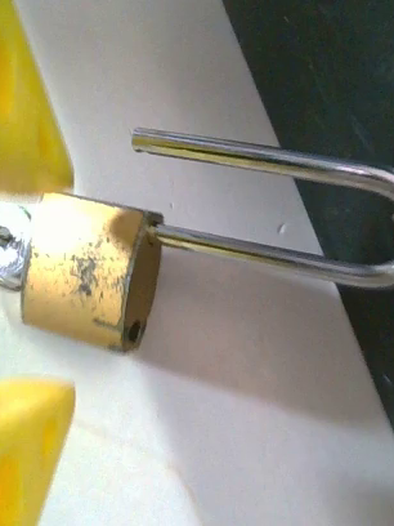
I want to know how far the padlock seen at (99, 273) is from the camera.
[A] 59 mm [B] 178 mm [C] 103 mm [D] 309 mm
C
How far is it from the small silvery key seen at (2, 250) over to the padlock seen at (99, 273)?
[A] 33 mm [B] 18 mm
A
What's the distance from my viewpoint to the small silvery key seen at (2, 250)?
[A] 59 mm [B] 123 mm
B
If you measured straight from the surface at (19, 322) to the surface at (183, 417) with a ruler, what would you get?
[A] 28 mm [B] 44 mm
B
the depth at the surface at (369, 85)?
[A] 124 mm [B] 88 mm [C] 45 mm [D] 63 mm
B
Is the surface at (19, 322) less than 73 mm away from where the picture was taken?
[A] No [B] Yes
A
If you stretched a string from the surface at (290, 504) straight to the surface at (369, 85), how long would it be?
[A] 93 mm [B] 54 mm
A
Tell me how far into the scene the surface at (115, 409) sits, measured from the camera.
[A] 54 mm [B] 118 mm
B
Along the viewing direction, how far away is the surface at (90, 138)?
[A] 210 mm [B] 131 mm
B
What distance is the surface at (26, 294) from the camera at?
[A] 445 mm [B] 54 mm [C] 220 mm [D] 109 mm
D
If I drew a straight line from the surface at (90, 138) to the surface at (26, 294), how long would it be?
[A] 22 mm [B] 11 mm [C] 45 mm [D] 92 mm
C
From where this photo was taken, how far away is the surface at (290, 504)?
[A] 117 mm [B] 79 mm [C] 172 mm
A
